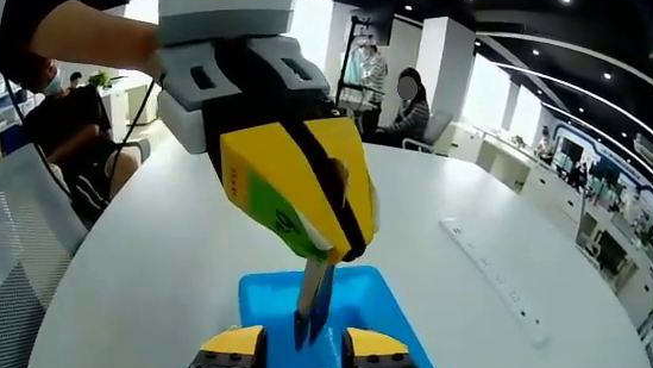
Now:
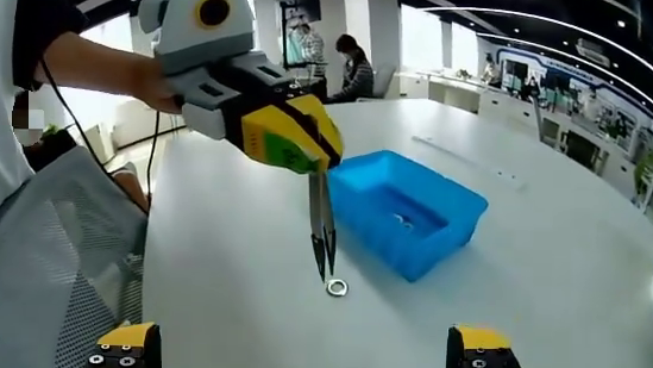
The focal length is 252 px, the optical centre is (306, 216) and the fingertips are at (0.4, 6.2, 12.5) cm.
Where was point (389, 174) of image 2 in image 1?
[362, 299]
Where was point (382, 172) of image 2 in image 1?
[353, 290]
